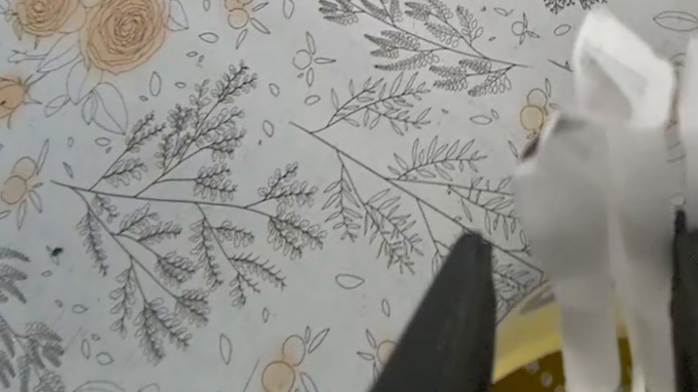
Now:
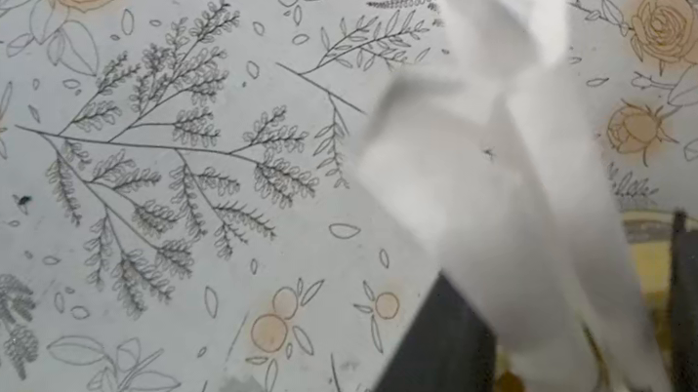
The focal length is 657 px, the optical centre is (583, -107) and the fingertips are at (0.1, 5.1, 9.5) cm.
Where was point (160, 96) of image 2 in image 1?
[183, 153]
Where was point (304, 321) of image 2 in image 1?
[310, 368]
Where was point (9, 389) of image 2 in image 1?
out of view
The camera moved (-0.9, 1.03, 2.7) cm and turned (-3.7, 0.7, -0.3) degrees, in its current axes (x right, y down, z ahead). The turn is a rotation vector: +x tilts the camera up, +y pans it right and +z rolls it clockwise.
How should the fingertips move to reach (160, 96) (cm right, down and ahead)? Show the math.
Same point in image 1: (183, 153)
Lens distortion: small
Without the rotation = (183, 153) rotated by (3.7, -0.7, 0.3) degrees = (180, 105)
Parallax in x = 180 - 160 = 20 px
Pixels from centre = 180 - 583 = -403 px
Depth = (focal length * move right - pixels from centre * move ahead) / parallax = (657 * (-0.9) - (-403) * 2.7) / 20 = (-591.3 - (-1088.1)) / 20 = 496.8 / 20 = 24.8 cm
Right of the camera ≈ -16.0 cm
Down from the camera ≈ 7.2 cm
From the fingertips = (right, down, depth) - fingertips = (-16.0, 7.2, 24.8) - (0.1, 5.1, 9.5) = (-16.1, 2.1, 15.3) cm
Would the fingertips close on that exact spot? no
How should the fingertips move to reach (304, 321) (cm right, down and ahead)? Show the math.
Same point in image 1: (310, 368)
Lens distortion: small, but non-square pixels can throw off triangulation
Depth ≈ 23.6 cm
Right of the camera ≈ -10.1 cm
Down from the camera ≈ 14.4 cm
From the fingertips = (right, down, depth) - fingertips = (-10.1, 14.4, 23.6) - (0.1, 5.1, 9.5) = (-10.2, 9.3, 14.1) cm
Would the fingertips close on that exact spot? no
